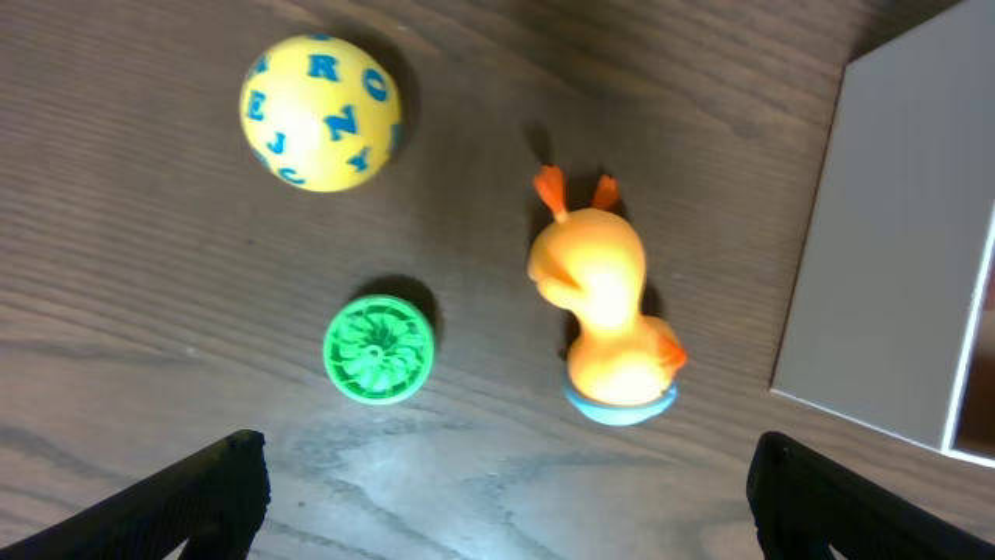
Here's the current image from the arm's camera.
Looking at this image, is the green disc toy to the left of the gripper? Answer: Yes
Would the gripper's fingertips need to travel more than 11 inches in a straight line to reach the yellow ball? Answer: No
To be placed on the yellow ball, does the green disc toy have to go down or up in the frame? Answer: up
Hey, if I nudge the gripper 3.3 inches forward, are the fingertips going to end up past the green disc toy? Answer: No
